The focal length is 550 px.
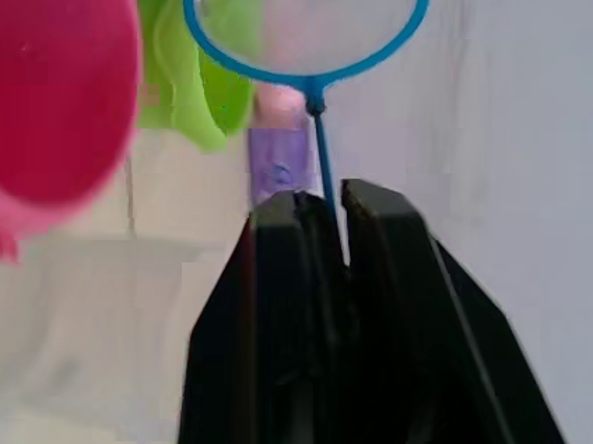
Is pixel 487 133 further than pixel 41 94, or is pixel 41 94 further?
pixel 487 133

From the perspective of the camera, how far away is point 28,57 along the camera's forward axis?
0.192 m

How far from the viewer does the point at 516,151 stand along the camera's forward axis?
0.649 metres

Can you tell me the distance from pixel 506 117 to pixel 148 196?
459mm

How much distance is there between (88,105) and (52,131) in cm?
1.6

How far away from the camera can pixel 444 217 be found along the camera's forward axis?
697 mm

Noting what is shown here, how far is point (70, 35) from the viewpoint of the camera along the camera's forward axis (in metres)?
0.191

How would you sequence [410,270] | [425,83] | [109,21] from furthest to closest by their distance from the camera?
[425,83] > [109,21] > [410,270]

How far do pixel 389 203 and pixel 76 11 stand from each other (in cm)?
16.0

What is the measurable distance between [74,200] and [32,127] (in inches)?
1.34

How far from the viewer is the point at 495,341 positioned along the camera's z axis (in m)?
0.063

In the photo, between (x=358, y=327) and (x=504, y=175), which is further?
(x=504, y=175)

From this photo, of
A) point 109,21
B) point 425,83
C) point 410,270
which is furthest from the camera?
point 425,83

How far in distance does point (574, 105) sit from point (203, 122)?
497 millimetres

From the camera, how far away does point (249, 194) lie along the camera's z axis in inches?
22.36

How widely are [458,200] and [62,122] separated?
1.867 feet

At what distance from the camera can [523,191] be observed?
25.92 inches

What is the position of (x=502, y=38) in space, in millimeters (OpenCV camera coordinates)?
(232, -207, 617)

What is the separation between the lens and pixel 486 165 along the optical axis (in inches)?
26.18

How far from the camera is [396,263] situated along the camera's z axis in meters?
0.066

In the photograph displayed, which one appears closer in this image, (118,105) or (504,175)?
(118,105)

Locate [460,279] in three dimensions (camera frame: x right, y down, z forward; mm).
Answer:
(20, 7, 68)

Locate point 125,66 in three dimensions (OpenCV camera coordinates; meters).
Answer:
(-0.063, -0.057, 0.195)
